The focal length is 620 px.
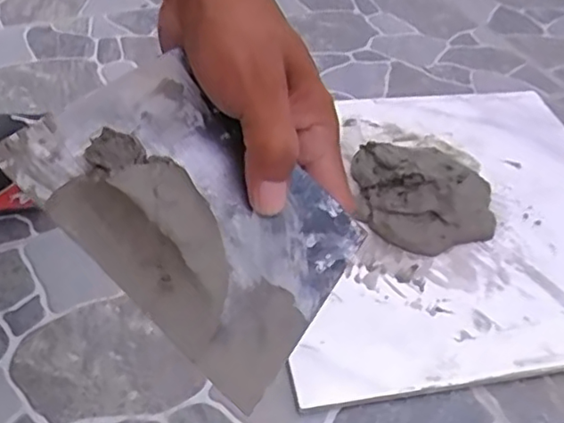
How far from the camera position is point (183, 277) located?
0.243m

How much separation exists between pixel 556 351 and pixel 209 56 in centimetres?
41.0

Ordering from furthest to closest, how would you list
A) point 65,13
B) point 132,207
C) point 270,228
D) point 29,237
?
point 65,13
point 29,237
point 270,228
point 132,207

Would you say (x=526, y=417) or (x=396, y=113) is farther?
(x=396, y=113)

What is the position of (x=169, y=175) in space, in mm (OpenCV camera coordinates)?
(-45, -14, 248)

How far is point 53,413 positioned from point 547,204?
1.649ft

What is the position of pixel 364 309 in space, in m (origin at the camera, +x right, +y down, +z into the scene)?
(0.071, 0.083, 0.534)

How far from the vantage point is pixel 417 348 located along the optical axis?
1.655 feet

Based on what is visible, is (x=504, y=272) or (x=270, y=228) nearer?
(x=270, y=228)

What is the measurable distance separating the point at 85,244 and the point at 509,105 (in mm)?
641

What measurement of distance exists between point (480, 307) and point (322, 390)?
164 millimetres

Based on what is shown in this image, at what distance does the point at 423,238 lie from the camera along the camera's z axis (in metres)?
0.583

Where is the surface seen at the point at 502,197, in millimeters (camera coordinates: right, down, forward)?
(225, -14, 636)

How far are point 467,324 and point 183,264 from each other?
35.5 centimetres

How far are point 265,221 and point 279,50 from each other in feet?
0.235

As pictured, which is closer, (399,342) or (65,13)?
(399,342)

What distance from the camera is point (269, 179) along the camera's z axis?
0.256 m

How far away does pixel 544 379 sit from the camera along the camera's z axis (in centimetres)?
50.8

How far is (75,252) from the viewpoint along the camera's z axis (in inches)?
22.07

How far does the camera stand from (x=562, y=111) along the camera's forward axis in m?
0.794

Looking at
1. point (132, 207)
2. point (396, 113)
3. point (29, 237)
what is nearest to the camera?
point (132, 207)

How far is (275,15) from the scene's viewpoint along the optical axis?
0.878 ft

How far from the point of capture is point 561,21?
0.928 m
